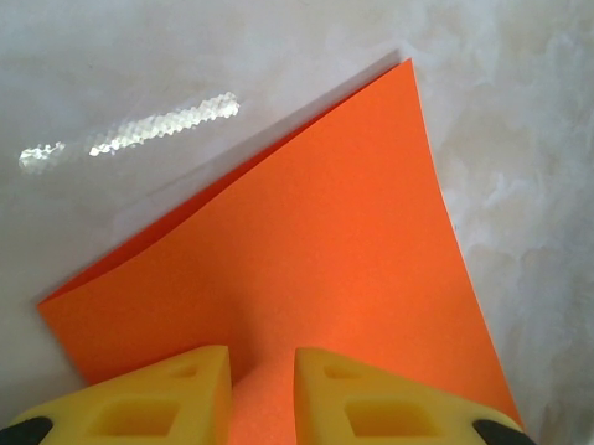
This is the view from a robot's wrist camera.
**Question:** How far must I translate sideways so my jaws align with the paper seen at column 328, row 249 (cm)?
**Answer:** right by 1.5 cm

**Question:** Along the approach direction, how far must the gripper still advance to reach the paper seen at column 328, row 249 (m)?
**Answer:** roughly 0.023 m

